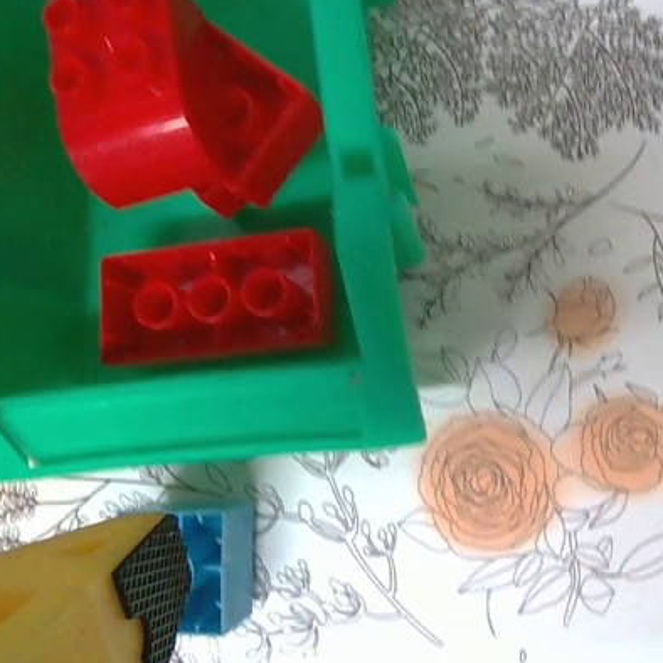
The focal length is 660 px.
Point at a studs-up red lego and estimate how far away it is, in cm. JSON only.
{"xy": [169, 105], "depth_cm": 14.7}
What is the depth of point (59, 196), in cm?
20.4
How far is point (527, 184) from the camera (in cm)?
20.3
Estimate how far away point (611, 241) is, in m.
0.196
